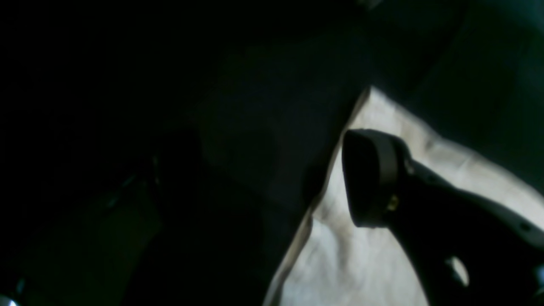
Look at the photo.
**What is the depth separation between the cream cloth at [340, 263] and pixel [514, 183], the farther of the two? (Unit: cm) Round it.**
My estimate is 3 centimetres.

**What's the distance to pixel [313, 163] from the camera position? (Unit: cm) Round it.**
Pixel [313, 163] sits about 18 centimetres away.

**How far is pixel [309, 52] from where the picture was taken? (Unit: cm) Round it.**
The camera is 18 centimetres from pixel [309, 52].

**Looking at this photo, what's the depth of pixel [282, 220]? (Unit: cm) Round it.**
17 centimetres or so.

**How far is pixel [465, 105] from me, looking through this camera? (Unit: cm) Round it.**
Roughly 20 centimetres from the viewpoint.

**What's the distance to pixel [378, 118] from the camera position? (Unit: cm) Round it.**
Somewhere near 19 centimetres.

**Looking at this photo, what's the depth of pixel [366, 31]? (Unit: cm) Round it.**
The camera is 19 centimetres from pixel [366, 31].

